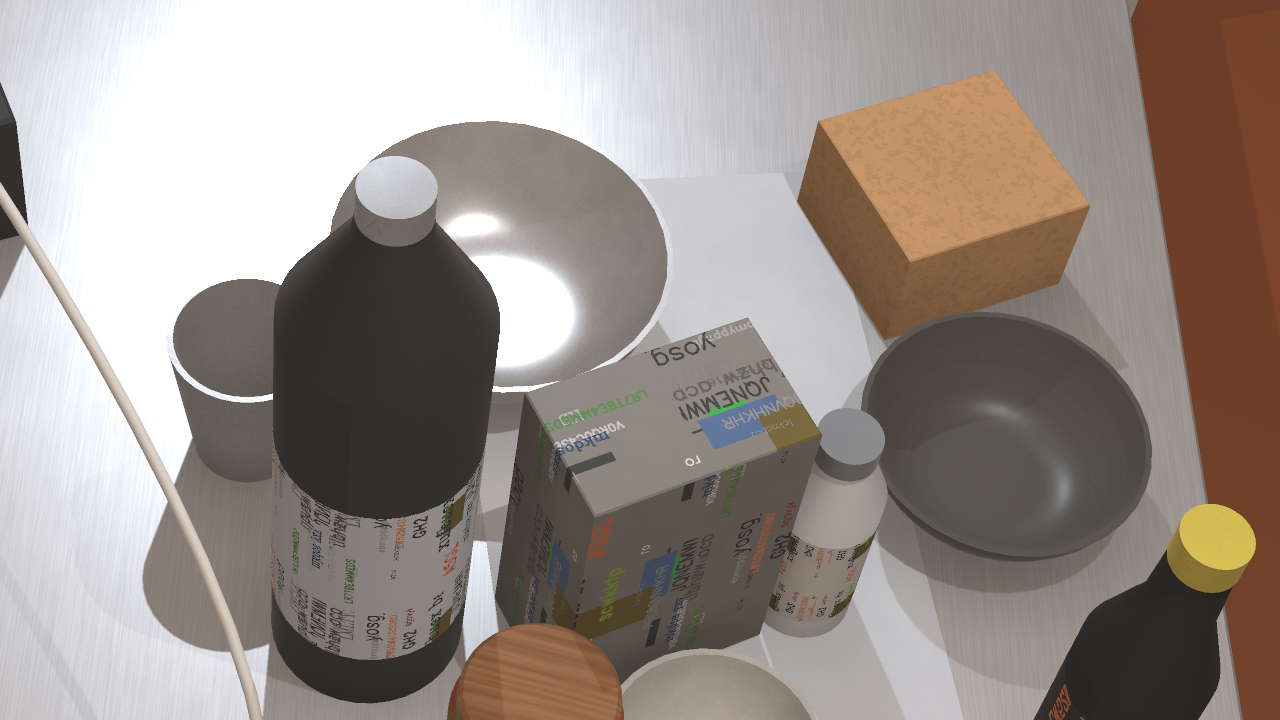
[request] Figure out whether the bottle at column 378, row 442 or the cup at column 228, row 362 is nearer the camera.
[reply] the bottle
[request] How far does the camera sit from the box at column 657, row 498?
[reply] approximately 1.03 metres
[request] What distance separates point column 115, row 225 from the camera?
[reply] approximately 1.29 metres
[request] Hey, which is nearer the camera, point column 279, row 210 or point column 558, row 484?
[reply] point column 558, row 484
